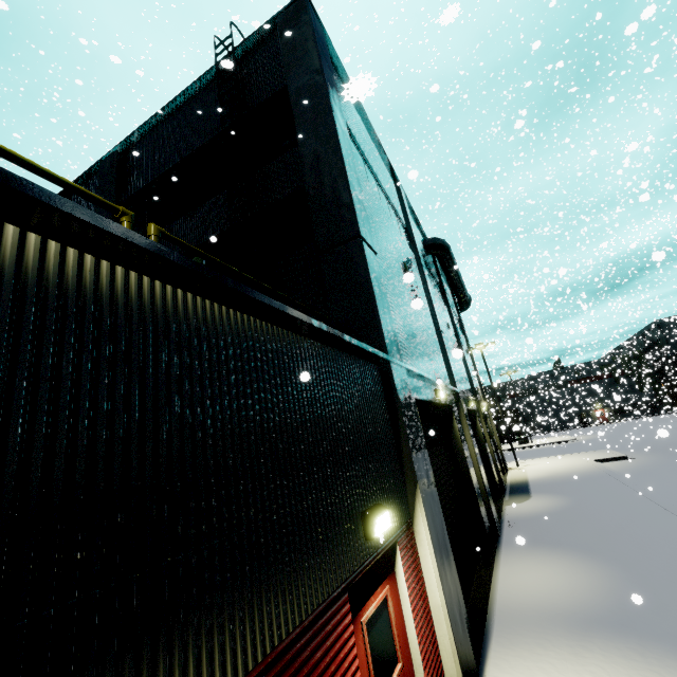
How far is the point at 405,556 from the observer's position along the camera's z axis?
4.49 m

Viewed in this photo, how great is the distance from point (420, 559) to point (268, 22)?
1299 centimetres

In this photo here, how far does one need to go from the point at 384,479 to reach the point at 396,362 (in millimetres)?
2030

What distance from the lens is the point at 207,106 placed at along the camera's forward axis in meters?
10.2

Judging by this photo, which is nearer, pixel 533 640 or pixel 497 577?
pixel 533 640

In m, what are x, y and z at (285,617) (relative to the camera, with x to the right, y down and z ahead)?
(-0.37, 1.95, 2.36)

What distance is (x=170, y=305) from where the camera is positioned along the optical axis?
7.47ft

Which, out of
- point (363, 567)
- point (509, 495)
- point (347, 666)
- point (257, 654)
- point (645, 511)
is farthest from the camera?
point (509, 495)

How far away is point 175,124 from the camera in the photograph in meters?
10.9

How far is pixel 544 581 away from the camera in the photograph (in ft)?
25.2

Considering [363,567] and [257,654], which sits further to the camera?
[363,567]

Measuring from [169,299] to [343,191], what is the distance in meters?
5.53

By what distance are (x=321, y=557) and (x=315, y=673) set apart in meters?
0.71

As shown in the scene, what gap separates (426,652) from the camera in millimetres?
4215

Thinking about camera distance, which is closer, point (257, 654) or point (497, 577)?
point (257, 654)

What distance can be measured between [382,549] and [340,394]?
187cm

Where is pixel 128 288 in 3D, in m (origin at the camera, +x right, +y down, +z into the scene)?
(-1.26, -0.30, 2.04)

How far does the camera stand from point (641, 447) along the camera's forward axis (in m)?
26.1

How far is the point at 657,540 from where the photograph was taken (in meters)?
8.77

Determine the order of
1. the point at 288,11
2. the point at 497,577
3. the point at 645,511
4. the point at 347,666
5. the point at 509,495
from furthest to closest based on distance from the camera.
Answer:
1. the point at 509,495
2. the point at 645,511
3. the point at 288,11
4. the point at 497,577
5. the point at 347,666

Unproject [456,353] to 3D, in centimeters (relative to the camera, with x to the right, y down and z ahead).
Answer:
(154, 20, 441)

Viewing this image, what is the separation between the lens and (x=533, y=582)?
7.74 metres

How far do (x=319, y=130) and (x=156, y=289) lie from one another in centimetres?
695
